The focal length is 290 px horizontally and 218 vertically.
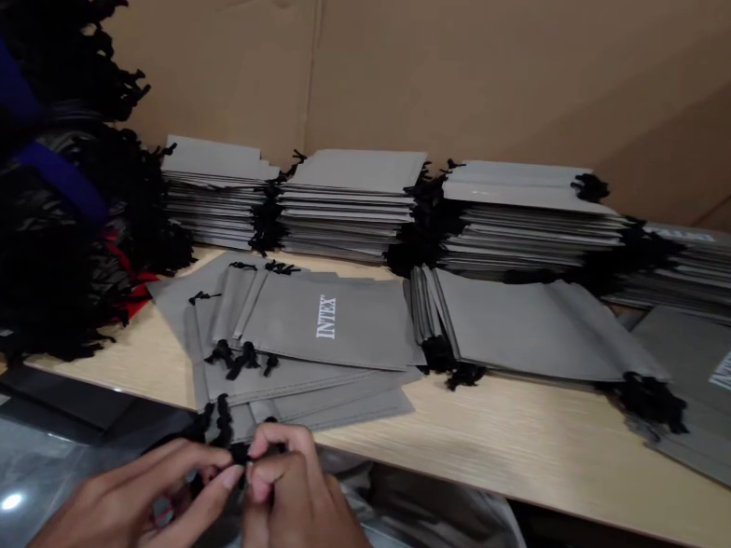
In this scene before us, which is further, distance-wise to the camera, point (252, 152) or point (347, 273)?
point (252, 152)

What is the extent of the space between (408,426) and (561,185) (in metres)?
0.474

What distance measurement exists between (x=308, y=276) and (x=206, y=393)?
251 mm

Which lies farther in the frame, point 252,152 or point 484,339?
point 252,152

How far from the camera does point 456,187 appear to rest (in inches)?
19.57

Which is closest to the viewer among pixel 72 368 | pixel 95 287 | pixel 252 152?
pixel 72 368

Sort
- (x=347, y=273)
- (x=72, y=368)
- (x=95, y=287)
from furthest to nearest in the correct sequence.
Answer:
1. (x=347, y=273)
2. (x=95, y=287)
3. (x=72, y=368)

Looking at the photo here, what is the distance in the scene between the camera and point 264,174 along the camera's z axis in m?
0.573

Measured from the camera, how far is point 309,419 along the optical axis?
9.29 inches

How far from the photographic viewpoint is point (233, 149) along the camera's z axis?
549mm

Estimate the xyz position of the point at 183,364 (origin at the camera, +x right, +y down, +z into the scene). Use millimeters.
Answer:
(-182, 121, 254)

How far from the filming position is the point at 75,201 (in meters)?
0.221

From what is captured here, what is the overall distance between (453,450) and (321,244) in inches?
14.16

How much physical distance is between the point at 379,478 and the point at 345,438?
0.244m

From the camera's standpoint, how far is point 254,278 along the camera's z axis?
0.373m

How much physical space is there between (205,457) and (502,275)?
0.478 meters

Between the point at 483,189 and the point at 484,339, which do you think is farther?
the point at 483,189

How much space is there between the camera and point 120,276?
290 mm

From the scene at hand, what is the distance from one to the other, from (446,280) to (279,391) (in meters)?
0.275

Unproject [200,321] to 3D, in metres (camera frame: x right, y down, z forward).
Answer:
(-0.181, 0.069, 0.289)

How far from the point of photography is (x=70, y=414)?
0.536 meters

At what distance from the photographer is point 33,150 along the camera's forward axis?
187 millimetres

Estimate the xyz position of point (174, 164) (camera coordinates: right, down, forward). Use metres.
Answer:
(-0.347, -0.270, 0.494)
